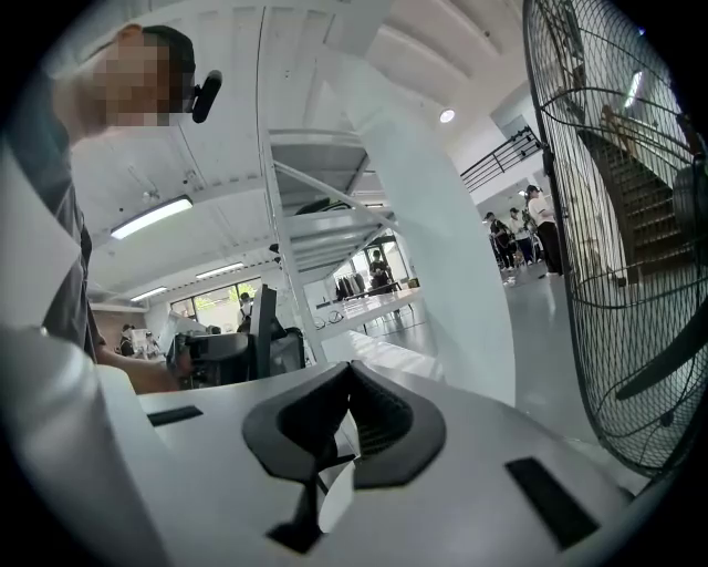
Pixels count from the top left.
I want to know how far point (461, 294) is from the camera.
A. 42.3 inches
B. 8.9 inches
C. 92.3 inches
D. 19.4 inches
D
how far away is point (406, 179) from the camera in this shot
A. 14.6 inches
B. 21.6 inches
B
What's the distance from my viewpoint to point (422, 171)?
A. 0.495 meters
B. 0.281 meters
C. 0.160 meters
A
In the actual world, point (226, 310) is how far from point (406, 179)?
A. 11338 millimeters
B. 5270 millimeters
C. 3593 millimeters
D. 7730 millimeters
B
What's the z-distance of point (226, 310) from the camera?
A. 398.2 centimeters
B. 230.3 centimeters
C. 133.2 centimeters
A
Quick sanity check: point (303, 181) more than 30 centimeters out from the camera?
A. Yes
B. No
A
